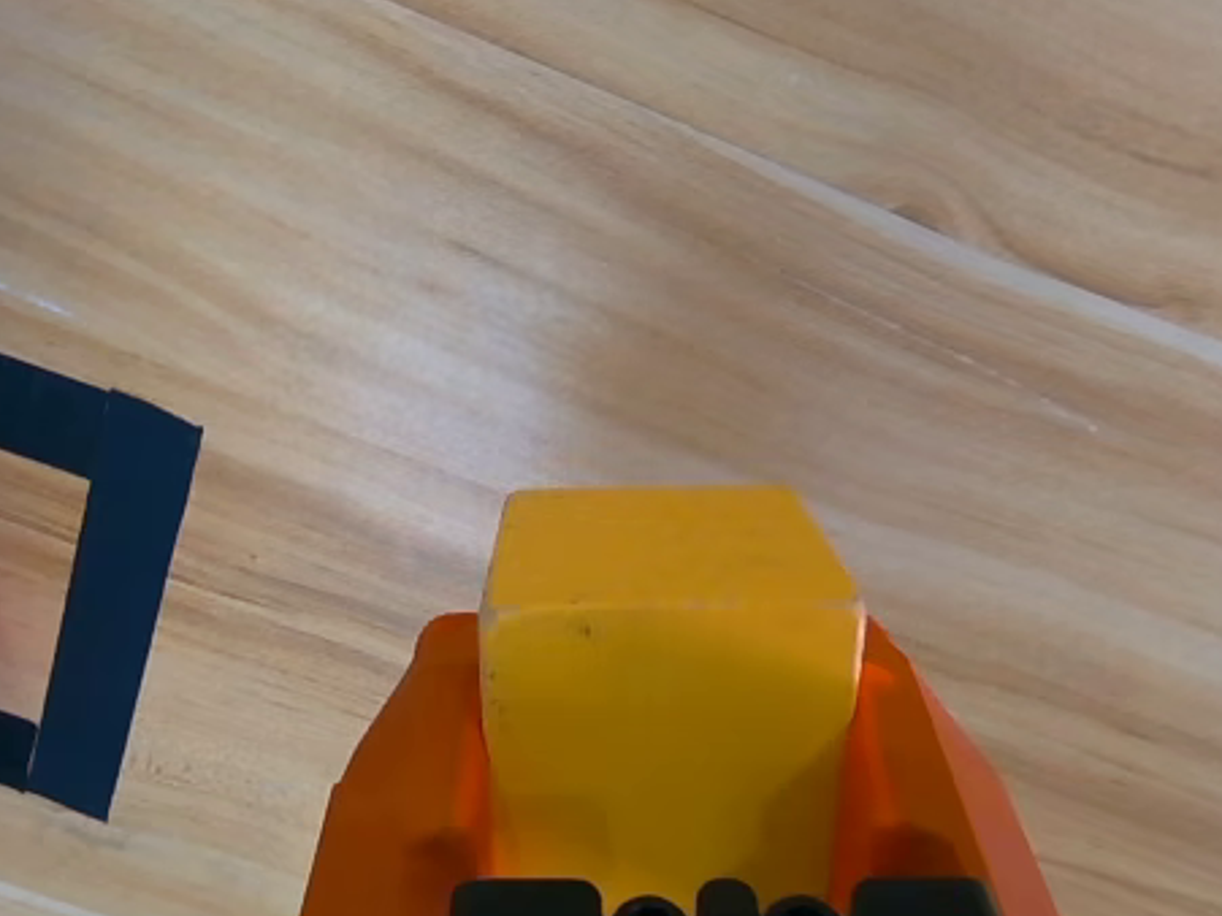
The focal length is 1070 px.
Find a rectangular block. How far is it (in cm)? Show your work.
Location: (670, 632)
Endpoints: (483, 699), (852, 699)
Size in pixels = 852 - 483 = 369 px
Real size ≈ 4.0 cm
Distance = focal length * real size / size in pixels = 1070 * 4.0 / 369 = 11.6 cm
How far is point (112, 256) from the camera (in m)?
0.20
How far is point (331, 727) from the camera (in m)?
0.24
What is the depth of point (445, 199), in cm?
19.8
